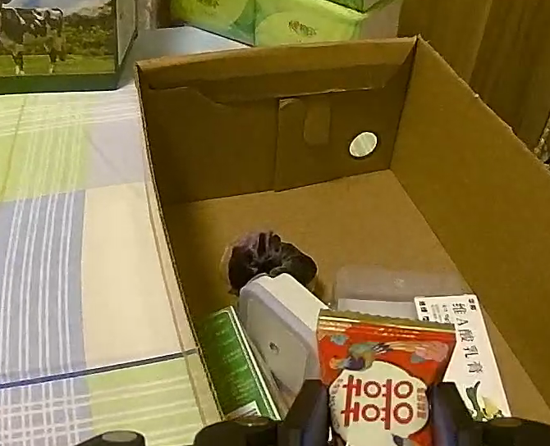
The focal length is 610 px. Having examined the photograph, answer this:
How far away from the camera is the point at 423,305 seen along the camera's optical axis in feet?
1.125

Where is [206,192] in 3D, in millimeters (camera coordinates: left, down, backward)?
(54, -24, -477)

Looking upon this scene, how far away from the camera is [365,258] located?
450 millimetres

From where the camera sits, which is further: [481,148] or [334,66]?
[334,66]

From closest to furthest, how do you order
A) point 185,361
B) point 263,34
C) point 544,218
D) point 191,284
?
point 544,218
point 185,361
point 191,284
point 263,34

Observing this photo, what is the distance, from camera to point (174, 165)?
1.479 feet

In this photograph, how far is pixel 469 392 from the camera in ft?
0.991

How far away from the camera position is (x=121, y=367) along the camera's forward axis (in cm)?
37.3

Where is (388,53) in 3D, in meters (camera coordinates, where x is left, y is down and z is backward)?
(-0.080, -0.125, -0.433)

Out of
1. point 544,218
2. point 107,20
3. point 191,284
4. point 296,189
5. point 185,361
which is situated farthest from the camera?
point 107,20

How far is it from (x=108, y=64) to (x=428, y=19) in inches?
17.40

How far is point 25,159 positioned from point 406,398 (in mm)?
468

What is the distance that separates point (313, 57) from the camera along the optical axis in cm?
41.9

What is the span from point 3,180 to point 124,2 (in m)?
0.216

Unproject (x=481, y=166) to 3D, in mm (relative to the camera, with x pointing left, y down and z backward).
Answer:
(-136, -39, -390)

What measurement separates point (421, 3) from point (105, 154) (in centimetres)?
47.5

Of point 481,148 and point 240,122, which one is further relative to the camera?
point 240,122

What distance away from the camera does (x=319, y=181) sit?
0.504m

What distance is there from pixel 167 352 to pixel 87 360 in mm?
53

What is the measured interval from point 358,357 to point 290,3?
1.743ft

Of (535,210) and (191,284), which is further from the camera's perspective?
(191,284)

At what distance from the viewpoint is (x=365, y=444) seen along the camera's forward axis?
0.432ft

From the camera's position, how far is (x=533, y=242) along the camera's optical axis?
1.139 feet
